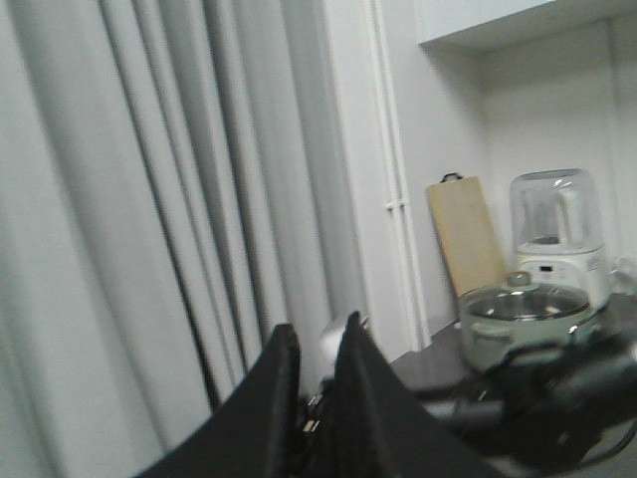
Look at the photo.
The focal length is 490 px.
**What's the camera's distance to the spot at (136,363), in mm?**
roughly 713 mm

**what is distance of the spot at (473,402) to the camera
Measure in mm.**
roughly 357 mm

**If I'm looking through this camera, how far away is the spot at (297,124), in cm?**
roughly 92.3 cm

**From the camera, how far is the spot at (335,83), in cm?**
roughly 103.5 cm

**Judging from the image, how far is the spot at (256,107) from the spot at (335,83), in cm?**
roughly 22.2 cm

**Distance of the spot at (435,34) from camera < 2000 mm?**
yes

